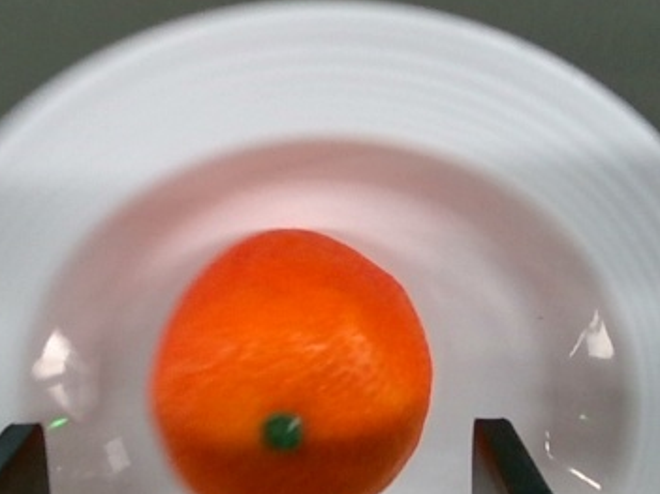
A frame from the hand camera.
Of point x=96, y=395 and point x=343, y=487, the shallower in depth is point x=343, y=487.
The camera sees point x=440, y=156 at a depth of 18.4 centimetres.
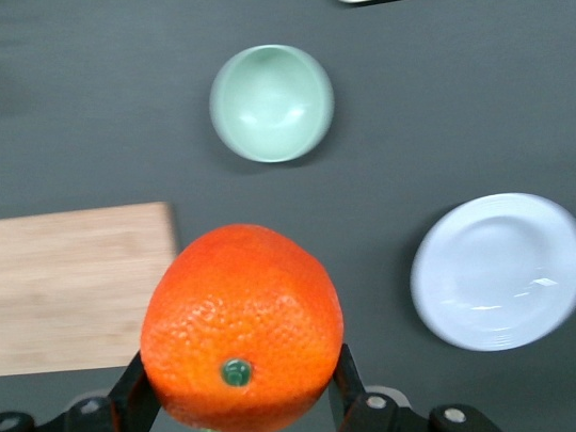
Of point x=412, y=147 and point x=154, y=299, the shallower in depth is point x=154, y=299.
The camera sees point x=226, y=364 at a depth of 11.9 centimetres.
